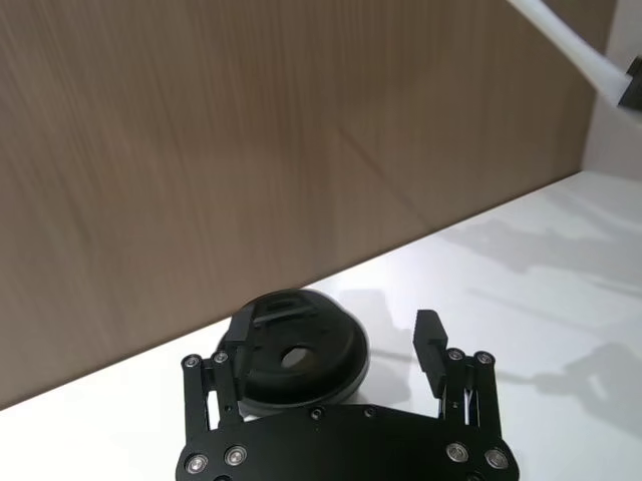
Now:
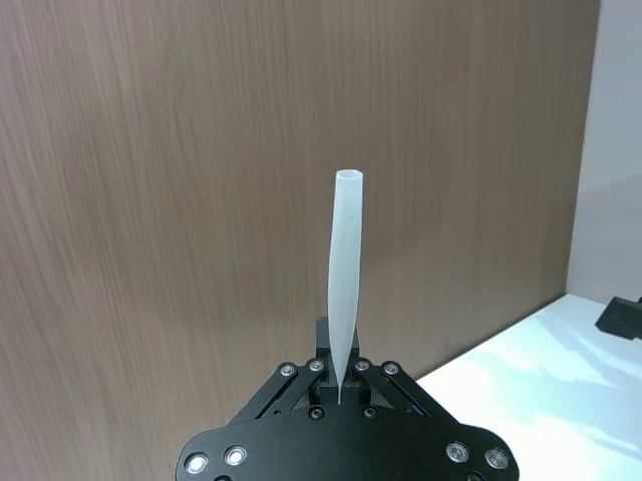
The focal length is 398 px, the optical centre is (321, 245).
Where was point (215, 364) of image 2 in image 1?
[190, 190]
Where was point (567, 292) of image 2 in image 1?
[583, 169]
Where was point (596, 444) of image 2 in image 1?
[593, 287]
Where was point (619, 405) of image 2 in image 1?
[623, 256]
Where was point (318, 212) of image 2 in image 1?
[296, 23]
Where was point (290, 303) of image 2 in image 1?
[269, 130]
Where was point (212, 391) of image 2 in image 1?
[190, 220]
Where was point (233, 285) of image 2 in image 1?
[202, 99]
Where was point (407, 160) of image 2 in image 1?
out of view
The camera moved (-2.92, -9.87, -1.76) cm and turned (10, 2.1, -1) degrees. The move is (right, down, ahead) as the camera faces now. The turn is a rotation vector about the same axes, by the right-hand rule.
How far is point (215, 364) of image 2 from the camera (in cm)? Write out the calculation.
Match in image 1: (190, 190)
Lens distortion: small
With the camera's turn undone = (190, 190) rotated by (-10, -2.1, 1) degrees = (175, 257)
Disparity in y = 257 − 364 = -107 px
Pixels from centre = 257 − 245 = 12 px
Depth = (focal length × move down − pixels from centre × move ahead) / disparity = (398 × (-9.87) − 12 × (-1.76)) / (-107) = (-3928.26 − (-21.12)) / (-107) = -3907.14 / (-107) = 36.5 cm
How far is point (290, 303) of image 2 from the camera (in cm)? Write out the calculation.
Match in image 1: (269, 130)
Lens distortion: small
With the camera's turn undone = (269, 130) rotated by (-10, -2.1, 1) degrees = (257, 201)
Disparity in y = 201 − 303 = -102 px
Pixels from centre = 201 − 245 = -44 px
Depth = (focal length × move down − pixels from centre × move ahead) / disparity = (398 × (-9.87) − (-44) × (-1.76)) / (-102) = (-3928.26 − 77.44) / (-102) = -4005.7 / (-102) = 39.3 cm
